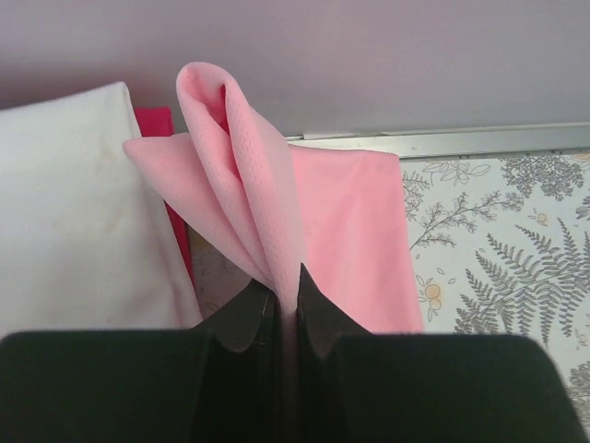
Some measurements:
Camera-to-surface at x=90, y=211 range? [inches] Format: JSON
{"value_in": 7.4}

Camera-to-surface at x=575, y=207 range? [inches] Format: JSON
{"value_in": 12.6}

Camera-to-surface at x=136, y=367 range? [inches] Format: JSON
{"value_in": 1.2}

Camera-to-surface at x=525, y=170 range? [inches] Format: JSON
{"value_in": 12.5}

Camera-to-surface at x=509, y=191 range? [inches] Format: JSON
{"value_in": 12.3}

